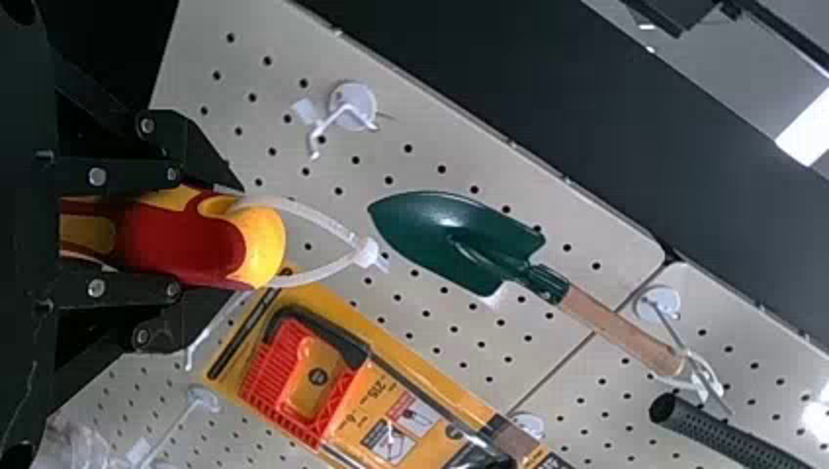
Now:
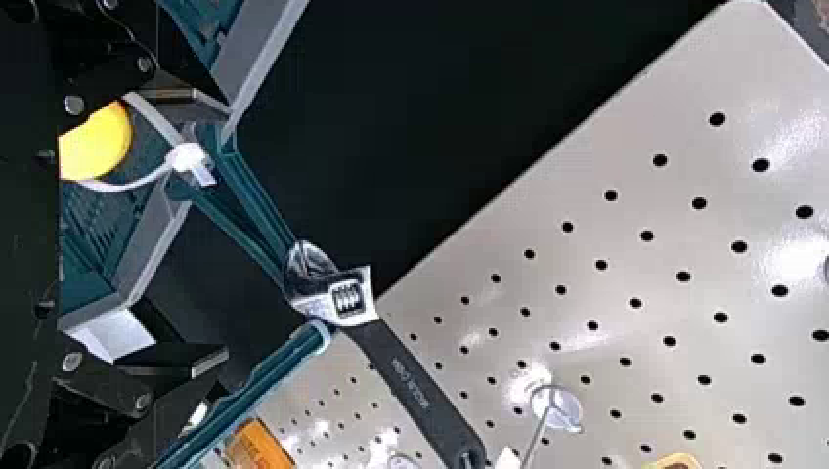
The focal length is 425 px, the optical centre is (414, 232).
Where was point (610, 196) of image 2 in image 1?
[207, 111]
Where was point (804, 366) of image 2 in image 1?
[360, 184]
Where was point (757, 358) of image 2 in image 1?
[339, 191]
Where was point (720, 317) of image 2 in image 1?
[308, 172]
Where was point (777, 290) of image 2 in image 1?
[320, 139]
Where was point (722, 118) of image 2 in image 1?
[234, 36]
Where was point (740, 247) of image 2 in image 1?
[290, 119]
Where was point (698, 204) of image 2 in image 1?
[254, 98]
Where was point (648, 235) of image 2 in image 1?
[240, 131]
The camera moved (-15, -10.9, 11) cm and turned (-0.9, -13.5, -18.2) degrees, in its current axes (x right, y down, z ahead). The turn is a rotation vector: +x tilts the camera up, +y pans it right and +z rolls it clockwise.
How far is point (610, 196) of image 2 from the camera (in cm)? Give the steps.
In image 1: (207, 111)
Lens distortion: small
Without the rotation = (207, 111) rotated by (0.9, 13.5, 18.2) degrees = (362, 73)
Disparity in x = 362 - 610 = -248 px
Pixels from centre = 362 - 414 = -52 px
Depth = (focal length · move right - pixels from centre · move ahead) / disparity = (425 · (-15) - (-52) · 11) / (-248) = (-6375 - (-572)) / (-248) = -5803 / (-248) = 23.4 cm
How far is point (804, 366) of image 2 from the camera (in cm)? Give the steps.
In image 1: (360, 184)
Lens distortion: small
Without the rotation = (360, 184) rotated by (0.9, 13.5, 18.2) degrees = (478, 179)
Disparity in x = 478 - 804 = -326 px
Pixels from centre = 478 - 414 = 64 px
Depth = (focal length · move right - pixels from centre · move ahead) / disparity = (425 · (-15) - 64 · 11) / (-326) = (-6375 - 704) / (-326) = -7079 / (-326) = 21.7 cm
